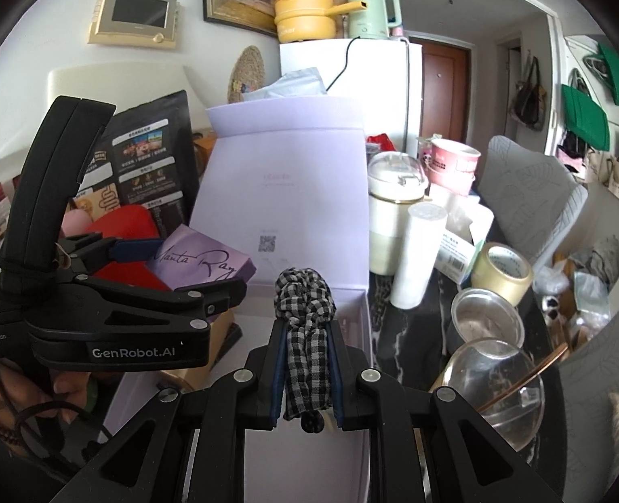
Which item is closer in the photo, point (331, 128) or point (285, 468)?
point (285, 468)

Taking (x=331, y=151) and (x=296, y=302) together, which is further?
(x=331, y=151)

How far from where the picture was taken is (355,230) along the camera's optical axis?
0.884ft

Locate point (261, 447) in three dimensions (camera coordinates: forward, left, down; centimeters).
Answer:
(16.9, 4.3, 17.5)

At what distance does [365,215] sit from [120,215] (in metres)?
0.283

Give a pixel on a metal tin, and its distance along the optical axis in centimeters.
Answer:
[485, 321], 24.8 centimeters

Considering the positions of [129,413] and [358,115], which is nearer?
[129,413]

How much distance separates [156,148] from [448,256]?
0.435m

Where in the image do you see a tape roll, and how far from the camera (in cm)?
(501, 272), 27.0 cm

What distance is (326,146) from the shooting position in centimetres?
31.1

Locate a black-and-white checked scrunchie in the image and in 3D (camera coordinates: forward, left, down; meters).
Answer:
(305, 309), at (0.116, 0.002, 0.027)

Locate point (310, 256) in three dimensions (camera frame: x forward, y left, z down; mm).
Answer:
(265, -1, 6)

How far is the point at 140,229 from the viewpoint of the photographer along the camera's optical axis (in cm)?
21.7

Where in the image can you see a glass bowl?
(493, 381)

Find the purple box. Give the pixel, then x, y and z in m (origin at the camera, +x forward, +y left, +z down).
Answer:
(202, 260), at (0.162, 0.074, 0.006)

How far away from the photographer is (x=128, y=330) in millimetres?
70

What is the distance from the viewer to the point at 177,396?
0.060m

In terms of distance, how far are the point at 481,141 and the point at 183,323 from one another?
3555mm

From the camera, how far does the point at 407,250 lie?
0.260 m

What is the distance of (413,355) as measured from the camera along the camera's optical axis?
245 millimetres

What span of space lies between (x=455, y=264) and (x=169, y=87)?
2.184 ft

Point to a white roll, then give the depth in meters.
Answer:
(416,252), 0.254 meters

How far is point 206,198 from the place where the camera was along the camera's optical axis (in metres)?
0.306
